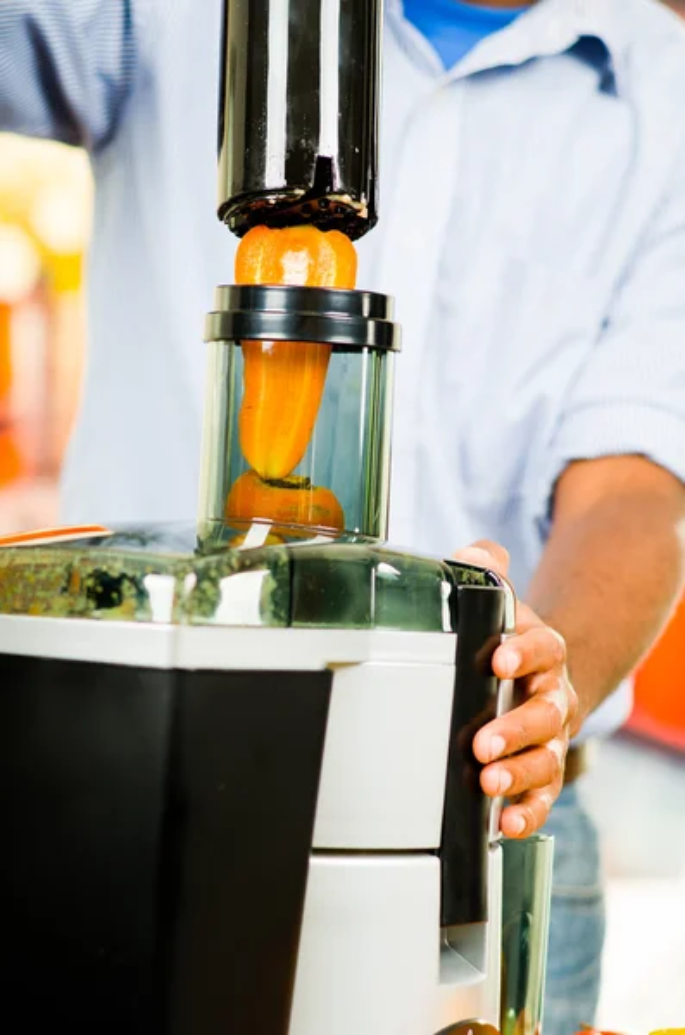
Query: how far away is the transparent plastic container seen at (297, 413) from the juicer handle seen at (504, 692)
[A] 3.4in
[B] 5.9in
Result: B
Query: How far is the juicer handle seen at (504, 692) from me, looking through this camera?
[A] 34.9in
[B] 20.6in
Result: A
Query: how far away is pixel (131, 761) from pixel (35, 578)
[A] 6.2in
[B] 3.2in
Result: B
